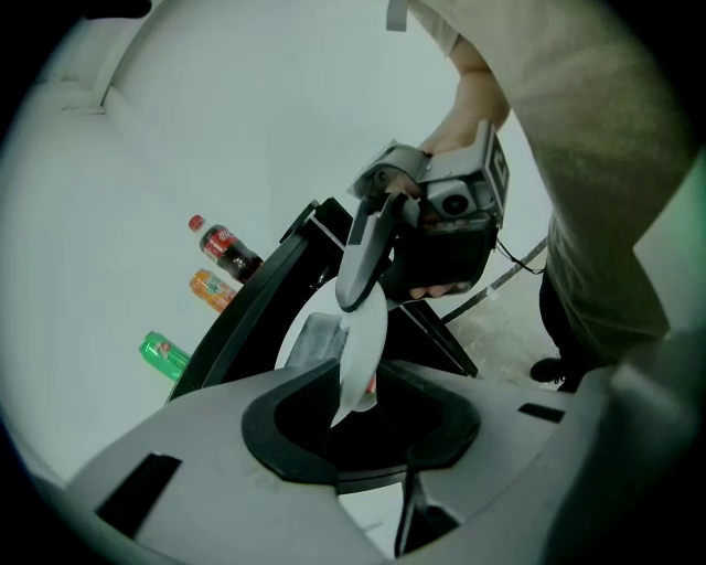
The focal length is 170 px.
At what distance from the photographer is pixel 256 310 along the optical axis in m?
0.161

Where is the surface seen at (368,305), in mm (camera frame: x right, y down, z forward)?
(10, 19, 124)

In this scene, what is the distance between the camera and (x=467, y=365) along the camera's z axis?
62.7 centimetres

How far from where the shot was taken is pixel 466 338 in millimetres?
885

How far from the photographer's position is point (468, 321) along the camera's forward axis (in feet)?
3.076

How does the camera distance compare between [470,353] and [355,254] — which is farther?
[470,353]

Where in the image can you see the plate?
(359, 354)

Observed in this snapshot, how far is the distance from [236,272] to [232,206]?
0.502 meters

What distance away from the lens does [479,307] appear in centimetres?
93.9

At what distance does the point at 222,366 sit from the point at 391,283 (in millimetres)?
170

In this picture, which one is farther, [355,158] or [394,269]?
[355,158]

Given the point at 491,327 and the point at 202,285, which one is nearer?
the point at 202,285

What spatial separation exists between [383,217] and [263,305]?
0.500ft

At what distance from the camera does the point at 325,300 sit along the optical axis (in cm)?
17.3

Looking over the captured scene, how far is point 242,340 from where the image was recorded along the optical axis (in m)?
0.136

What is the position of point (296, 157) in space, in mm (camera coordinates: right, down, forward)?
(-213, -439, 497)

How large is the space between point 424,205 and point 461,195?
0.041 meters

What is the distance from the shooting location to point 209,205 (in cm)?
52.6
